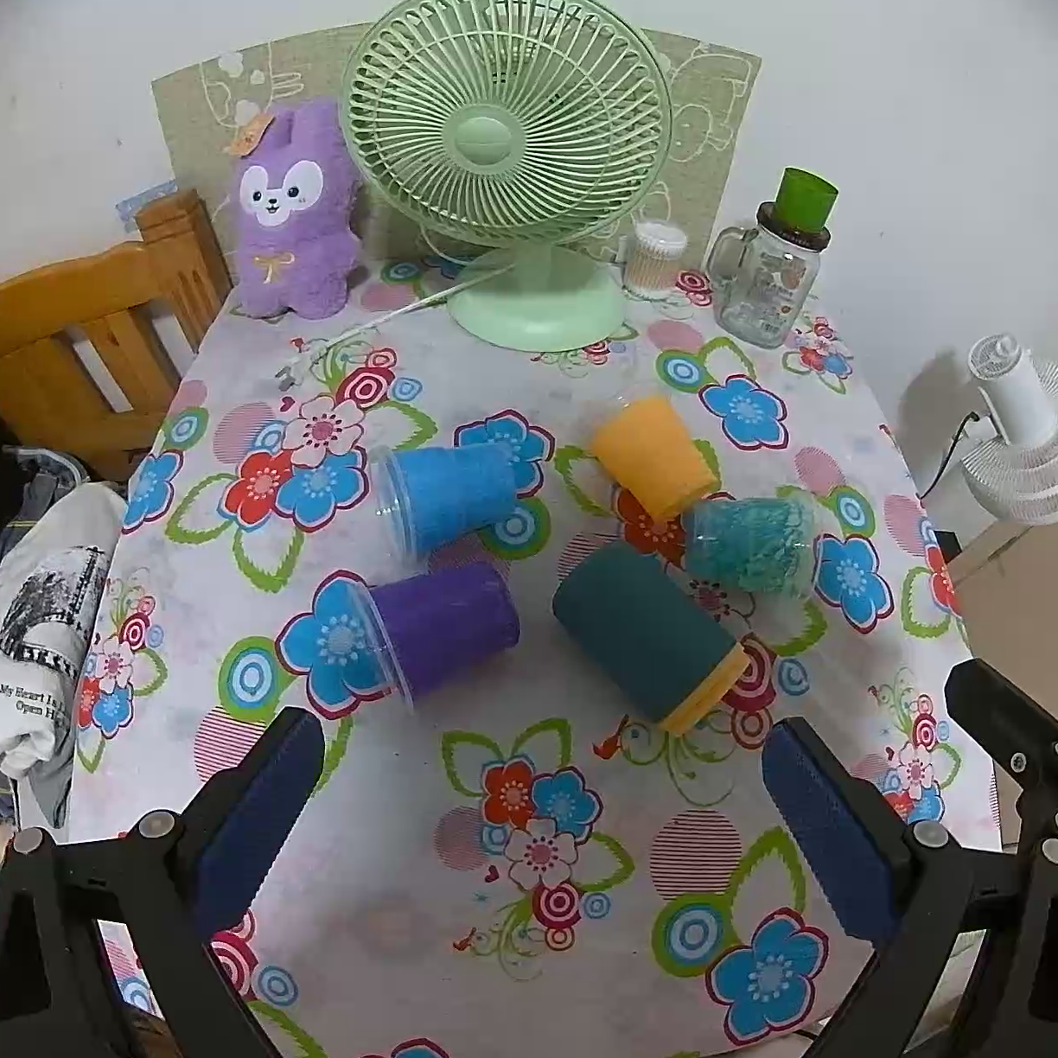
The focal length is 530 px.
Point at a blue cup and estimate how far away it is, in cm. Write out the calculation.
Location: (446, 492)
Edge pixels: (441, 448), (447, 542)
Span in pixels = sqrt((447 - 441)^2 + (542 - 448)^2) = 94 px
Actual span: about 5.9 cm
Distance from the camera = focal length * actual span / span in pixels = 530 * 5.9 / 94 = 33.3 cm
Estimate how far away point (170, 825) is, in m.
0.06
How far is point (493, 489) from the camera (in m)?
0.33
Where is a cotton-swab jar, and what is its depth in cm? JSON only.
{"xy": [655, 255], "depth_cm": 45.8}
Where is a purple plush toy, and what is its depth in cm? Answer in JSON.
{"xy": [292, 217], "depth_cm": 37.1}
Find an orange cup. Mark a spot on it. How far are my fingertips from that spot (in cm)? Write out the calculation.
Where the fingertips would meet: at (538, 699), depth: about 13.1 cm
Orange cup: at (652, 464), depth: about 34.3 cm
Forward = object depth - fingertip depth = 34.3 - 13.1 = 21.2 cm
Right of the fingertips: about 7.5 cm
Down from the fingertips: about -9.8 cm
Distance = sqrt(forward^2 + right^2 + down^2) = sqrt(21.2^2 + 7.5^2 + (-9.8)^2) = 24.5 cm
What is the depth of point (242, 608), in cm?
32.4
